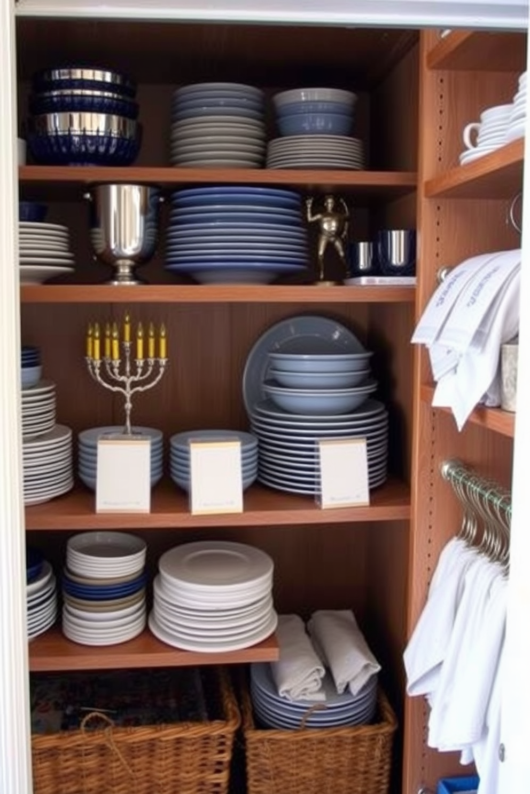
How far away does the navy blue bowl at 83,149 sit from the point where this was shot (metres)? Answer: 2.24
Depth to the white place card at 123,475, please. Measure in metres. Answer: 2.26
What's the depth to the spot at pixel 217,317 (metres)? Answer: 2.62
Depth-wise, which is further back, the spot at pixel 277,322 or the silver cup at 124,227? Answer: spot at pixel 277,322
